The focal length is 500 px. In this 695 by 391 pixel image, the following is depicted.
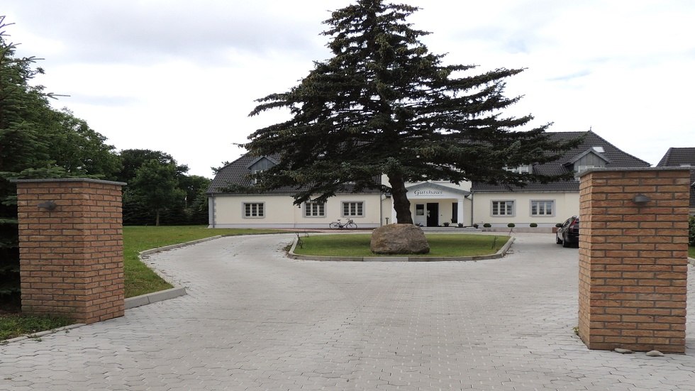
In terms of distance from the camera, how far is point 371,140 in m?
22.3

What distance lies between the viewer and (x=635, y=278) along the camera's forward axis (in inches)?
209

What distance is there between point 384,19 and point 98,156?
35.4m

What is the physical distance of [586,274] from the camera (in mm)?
5594

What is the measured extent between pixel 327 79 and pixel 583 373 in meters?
17.6

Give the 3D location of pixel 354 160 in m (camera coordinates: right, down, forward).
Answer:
(0.28, -1.43, 20.50)

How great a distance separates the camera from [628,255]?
5328 millimetres

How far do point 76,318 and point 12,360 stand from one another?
1.48 metres

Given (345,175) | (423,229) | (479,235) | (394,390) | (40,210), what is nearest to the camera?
(394,390)

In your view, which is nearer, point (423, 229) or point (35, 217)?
point (35, 217)

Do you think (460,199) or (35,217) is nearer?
(35,217)

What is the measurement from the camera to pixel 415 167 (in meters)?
20.3

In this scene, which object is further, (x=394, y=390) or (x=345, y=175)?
(x=345, y=175)

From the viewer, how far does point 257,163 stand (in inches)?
1756

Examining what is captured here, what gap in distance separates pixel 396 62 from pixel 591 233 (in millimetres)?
16530

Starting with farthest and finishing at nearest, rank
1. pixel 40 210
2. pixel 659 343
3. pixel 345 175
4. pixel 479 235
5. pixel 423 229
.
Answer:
pixel 423 229 → pixel 479 235 → pixel 345 175 → pixel 40 210 → pixel 659 343

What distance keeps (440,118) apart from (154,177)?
3811cm

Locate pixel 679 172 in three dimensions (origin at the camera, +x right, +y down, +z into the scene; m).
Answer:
(3.46, -0.24, 5.20)

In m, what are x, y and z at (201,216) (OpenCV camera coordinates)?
(-16.49, 2.41, 56.47)

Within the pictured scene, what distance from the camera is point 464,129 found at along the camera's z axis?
72.6 feet

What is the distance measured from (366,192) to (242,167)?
12189 mm

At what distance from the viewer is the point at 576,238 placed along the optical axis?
21.4 m

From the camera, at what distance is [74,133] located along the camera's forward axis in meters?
37.7
